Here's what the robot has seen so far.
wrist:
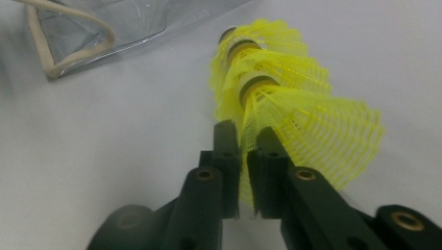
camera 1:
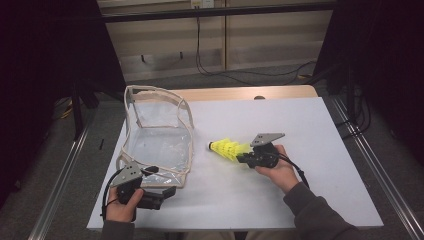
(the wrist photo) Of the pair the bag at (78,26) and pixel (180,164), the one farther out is the bag at (78,26).
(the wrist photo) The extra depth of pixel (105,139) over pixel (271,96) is 6 cm.
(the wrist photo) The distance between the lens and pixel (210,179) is 7 cm.
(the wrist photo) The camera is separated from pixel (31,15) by 26 cm.
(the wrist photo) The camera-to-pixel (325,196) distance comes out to 6 cm.
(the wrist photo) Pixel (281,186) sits 8 cm from the camera.
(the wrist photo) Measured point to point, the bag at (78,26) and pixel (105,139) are 17 cm apart.
